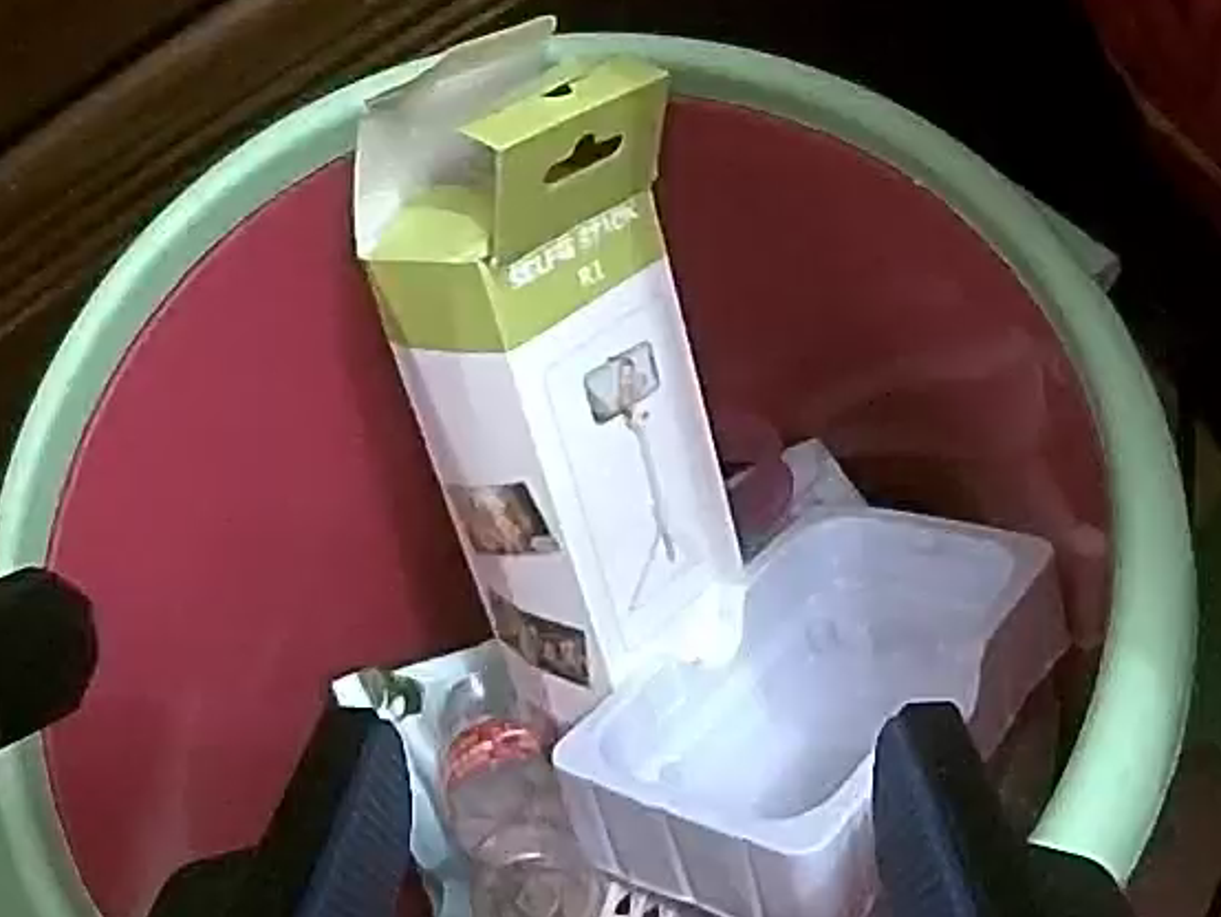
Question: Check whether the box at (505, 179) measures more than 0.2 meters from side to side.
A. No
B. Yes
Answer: A.

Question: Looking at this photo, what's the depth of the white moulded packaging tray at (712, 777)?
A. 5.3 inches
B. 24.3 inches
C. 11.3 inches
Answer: C.

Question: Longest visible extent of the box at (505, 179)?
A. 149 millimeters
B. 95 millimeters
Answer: A.

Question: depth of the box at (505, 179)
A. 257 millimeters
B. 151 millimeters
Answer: A.

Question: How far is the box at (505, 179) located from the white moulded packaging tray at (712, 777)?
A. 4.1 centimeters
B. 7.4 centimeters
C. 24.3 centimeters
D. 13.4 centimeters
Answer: D.

